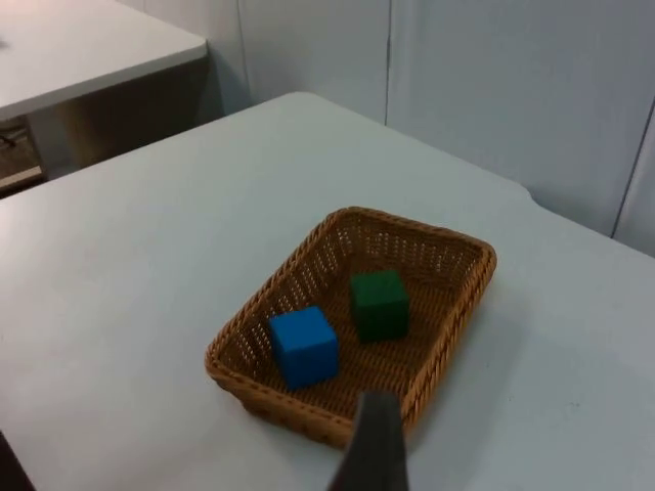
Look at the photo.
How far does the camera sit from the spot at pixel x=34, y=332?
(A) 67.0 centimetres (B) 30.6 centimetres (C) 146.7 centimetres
A
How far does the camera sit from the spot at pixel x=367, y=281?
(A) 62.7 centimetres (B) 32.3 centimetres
A
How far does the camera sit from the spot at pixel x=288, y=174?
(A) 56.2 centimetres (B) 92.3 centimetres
B
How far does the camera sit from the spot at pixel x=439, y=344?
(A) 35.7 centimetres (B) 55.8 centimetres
B
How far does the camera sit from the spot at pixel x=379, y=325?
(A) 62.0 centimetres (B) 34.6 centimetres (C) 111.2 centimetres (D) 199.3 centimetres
A
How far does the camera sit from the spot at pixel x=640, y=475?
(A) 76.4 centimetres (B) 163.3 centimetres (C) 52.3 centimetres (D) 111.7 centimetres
C
